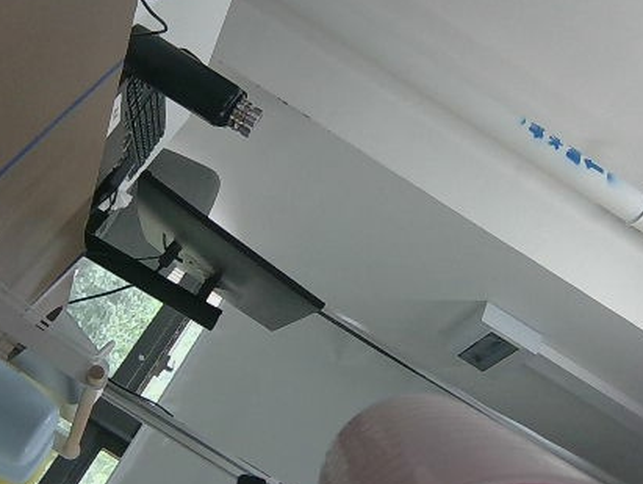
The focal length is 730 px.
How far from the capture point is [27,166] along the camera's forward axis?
26.53 inches

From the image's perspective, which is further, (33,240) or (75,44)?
(33,240)

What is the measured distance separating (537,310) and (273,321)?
5.158 feet

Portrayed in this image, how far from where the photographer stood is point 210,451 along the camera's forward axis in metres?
1.363

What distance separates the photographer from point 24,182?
0.687 metres

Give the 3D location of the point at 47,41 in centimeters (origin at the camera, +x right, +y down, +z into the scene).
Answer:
(-21.5, -15.8, 55.9)

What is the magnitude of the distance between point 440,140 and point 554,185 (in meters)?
0.453

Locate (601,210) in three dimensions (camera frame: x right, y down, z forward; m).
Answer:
(1.000, -0.113, 2.672)

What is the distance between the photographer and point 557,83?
2749 millimetres

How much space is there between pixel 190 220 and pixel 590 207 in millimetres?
2012

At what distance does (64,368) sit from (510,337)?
2.242 m

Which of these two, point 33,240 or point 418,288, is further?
point 418,288

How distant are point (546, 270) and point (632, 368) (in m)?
0.533

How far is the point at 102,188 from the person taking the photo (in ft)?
3.964

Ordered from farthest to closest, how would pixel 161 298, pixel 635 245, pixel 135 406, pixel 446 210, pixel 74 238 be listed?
pixel 635 245, pixel 446 210, pixel 135 406, pixel 161 298, pixel 74 238

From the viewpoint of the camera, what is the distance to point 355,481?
0.200 m

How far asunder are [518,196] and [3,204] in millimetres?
2135

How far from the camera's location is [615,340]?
8.474 feet

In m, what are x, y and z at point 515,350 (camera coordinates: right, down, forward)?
(0.704, 0.393, 2.705)

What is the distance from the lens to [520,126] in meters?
2.541

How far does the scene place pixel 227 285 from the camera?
1230 millimetres

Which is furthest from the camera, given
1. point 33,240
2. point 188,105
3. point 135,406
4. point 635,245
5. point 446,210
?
point 635,245

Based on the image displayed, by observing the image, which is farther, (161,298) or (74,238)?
(161,298)
